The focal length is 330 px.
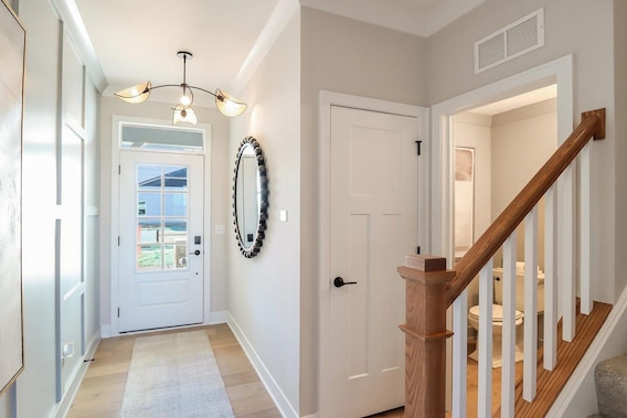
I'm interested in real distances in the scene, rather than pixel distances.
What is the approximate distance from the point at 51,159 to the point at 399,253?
235cm

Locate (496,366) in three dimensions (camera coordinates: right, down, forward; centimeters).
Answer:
(160, 138, 296)

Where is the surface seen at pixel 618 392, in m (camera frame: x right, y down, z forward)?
(1.11, 0.67, 1.26)

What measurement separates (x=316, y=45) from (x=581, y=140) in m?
1.49

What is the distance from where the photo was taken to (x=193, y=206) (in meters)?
3.94

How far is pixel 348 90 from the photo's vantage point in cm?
216

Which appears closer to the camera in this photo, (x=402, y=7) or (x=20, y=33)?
(x=20, y=33)

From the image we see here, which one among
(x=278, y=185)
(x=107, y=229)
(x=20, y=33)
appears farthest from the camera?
(x=107, y=229)

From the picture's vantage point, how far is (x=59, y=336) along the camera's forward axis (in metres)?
2.04

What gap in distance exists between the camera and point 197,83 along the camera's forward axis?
3.54m

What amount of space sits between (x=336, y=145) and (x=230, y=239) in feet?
7.66

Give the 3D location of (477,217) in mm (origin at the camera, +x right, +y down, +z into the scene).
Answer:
(1776, 93, 3633)

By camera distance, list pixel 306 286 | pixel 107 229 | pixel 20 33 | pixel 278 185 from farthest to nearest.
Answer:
1. pixel 107 229
2. pixel 278 185
3. pixel 306 286
4. pixel 20 33

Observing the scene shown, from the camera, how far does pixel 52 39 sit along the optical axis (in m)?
1.93

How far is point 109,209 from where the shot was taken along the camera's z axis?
11.7 ft

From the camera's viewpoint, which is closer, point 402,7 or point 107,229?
point 402,7

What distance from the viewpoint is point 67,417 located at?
86.1 inches

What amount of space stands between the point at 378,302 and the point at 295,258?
26.1 inches

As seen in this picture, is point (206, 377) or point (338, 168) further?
point (206, 377)

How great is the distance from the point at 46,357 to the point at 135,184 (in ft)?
7.25

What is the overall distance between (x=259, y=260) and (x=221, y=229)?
1.44m

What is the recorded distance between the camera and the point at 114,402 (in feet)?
7.81

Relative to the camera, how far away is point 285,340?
228 cm
